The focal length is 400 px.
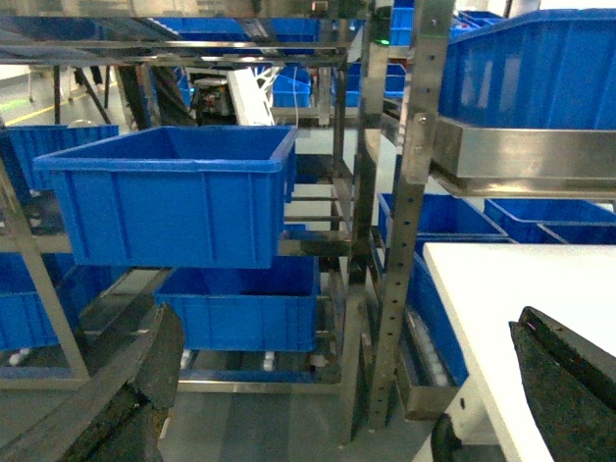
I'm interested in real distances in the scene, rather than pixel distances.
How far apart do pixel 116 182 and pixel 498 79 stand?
60.6cm

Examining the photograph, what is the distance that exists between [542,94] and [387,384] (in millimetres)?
763

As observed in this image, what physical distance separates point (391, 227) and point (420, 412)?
1.401 feet

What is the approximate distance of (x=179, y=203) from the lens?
575 mm

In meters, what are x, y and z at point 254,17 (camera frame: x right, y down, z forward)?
(-0.078, -0.314, 0.583)

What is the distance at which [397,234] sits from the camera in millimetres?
794

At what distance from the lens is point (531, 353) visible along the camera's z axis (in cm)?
8.9

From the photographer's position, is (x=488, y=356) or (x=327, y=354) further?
(x=327, y=354)

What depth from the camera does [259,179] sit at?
563mm

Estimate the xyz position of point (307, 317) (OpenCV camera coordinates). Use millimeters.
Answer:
(-1, 223, 1016)

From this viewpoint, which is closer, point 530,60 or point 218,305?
point 530,60

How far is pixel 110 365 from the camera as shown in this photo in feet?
0.266

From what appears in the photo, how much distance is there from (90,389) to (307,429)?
1201 millimetres

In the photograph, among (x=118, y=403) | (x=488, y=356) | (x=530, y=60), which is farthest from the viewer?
(x=530, y=60)

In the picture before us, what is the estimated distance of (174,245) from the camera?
604 millimetres

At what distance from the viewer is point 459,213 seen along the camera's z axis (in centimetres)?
156.0

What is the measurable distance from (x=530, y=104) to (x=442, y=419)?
0.538 metres

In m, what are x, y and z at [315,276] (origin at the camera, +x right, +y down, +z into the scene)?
(0.021, 0.128, 1.123)

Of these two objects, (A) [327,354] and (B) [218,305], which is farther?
(A) [327,354]

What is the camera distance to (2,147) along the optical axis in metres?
0.717

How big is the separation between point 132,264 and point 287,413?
0.785 meters

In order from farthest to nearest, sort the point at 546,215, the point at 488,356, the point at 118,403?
1. the point at 546,215
2. the point at 488,356
3. the point at 118,403

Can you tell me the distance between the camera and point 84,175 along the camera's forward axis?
1.851 ft
